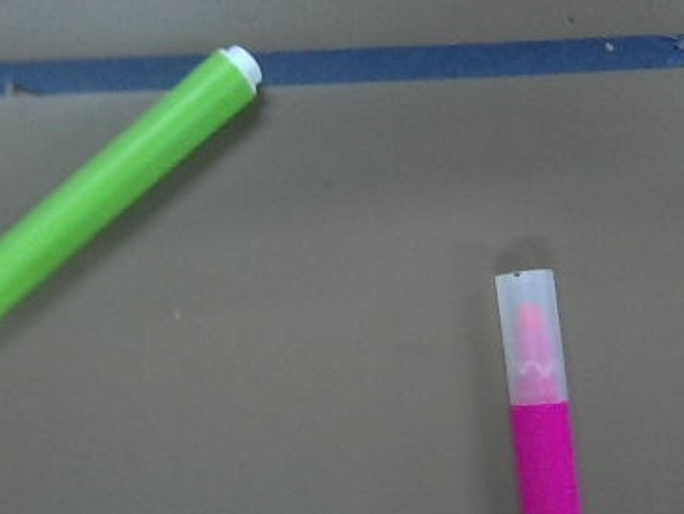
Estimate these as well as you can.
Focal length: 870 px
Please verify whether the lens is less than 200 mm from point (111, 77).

No

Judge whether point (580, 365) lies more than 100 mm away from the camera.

Yes

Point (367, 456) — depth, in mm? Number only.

234

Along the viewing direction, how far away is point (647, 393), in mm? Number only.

242

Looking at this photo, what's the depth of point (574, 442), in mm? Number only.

239

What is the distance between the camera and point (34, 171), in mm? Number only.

237

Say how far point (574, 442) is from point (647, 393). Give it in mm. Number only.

25

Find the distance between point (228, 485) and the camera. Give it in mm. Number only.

230

